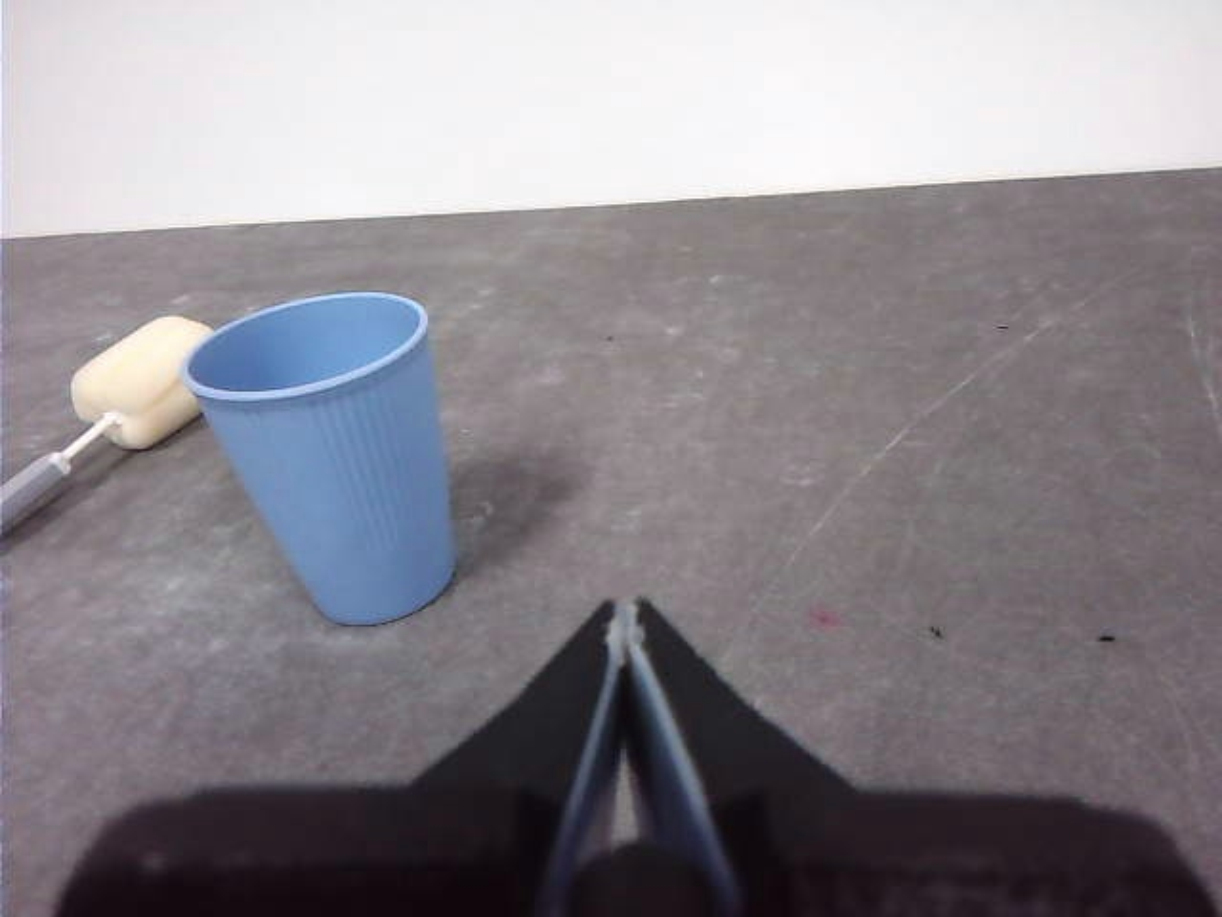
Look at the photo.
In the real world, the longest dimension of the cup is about 0.12 meters.
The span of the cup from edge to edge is 0.07 meters.
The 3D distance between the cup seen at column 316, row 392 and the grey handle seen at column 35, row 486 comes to 0.25 meters.
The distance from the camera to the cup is 0.25 meters.
